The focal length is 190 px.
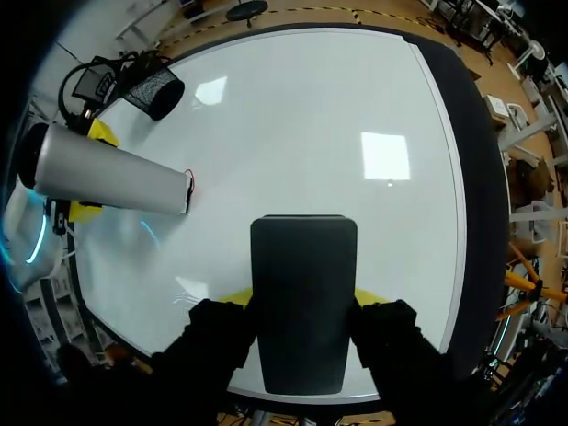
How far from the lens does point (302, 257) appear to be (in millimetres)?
87

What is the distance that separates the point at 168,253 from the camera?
0.23 meters

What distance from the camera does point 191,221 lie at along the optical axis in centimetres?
22.1

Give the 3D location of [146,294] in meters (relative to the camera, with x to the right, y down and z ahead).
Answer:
(-0.224, 0.128, 0.233)

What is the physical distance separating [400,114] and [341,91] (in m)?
0.08

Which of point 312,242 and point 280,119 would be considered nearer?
point 312,242

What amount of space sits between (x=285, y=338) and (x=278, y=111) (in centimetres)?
22.4

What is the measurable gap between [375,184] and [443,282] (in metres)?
0.15

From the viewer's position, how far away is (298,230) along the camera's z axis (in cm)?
8.8

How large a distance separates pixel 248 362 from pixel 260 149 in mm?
270

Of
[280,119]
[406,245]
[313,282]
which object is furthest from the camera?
[280,119]

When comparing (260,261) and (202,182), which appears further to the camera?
(202,182)

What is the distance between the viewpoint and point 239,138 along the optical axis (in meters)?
0.22

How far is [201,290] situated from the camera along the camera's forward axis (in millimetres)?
213

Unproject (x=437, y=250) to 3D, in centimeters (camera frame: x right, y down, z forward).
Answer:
(17.2, 4.2, 16.4)

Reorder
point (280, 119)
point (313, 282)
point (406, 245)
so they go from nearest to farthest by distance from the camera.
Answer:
point (313, 282) < point (406, 245) < point (280, 119)

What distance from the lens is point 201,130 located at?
0.23 m

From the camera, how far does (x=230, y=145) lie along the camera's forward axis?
0.22 meters

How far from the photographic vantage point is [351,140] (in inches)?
7.56

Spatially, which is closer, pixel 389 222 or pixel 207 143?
pixel 389 222

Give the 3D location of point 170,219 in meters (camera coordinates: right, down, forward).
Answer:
(-0.153, 0.008, 0.228)

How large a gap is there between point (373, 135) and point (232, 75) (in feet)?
0.72

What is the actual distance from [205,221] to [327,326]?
0.18m
